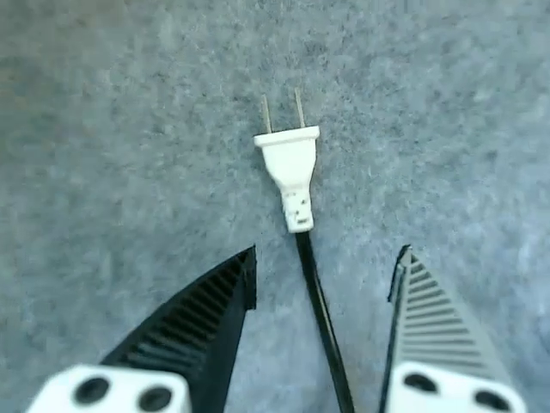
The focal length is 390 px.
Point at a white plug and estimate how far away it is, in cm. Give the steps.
Pixel: (287, 150)
Edge pixels: (264, 158), (315, 162)
Size in pixels = √((315 − 264)² + (162 − 158)²) = 51 px
Physical size ≈ 1.8 cm
Depth = focal length × physical size / size in pixels = 390 × 1.8 / 51 = 13.8 cm
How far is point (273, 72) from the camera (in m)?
0.15
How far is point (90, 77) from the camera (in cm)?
16.7
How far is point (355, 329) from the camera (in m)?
0.15
